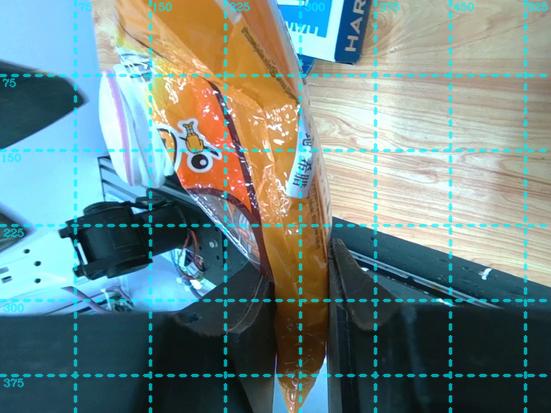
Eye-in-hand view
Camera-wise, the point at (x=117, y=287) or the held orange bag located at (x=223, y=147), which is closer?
The held orange bag located at (x=223, y=147).
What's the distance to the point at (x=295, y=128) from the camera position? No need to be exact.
9 centimetres.
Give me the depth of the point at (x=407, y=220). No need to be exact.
29 centimetres.
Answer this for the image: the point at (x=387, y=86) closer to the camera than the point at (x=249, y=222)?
No.
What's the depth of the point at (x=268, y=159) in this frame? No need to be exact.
9 centimetres.
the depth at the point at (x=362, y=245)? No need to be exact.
35 centimetres.
